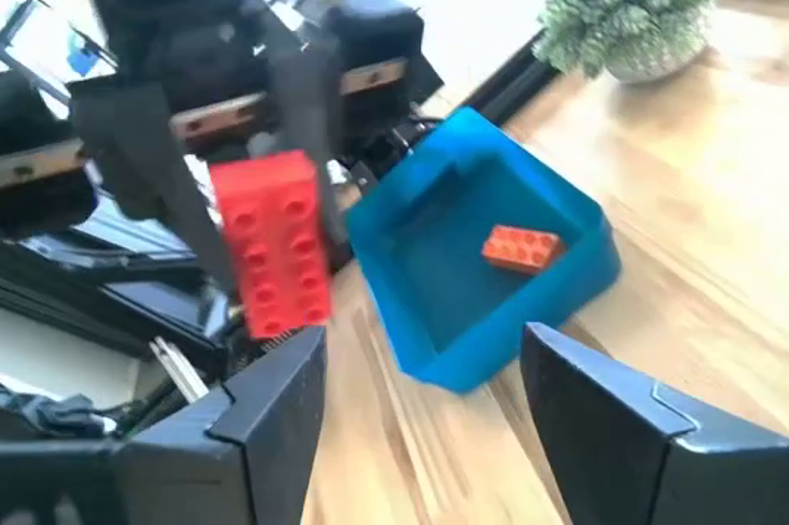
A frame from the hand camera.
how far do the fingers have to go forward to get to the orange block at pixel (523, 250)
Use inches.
Roughly 11.3 in.
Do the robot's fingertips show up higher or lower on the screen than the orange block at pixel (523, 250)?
Lower.
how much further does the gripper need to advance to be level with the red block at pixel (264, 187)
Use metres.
Roughly 0.057 m.
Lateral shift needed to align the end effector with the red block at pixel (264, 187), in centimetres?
Left by 4.9 cm.
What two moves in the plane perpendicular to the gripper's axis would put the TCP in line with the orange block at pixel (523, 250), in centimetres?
Right by 10.6 cm; down by 7.8 cm.
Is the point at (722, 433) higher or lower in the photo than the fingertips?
Lower.
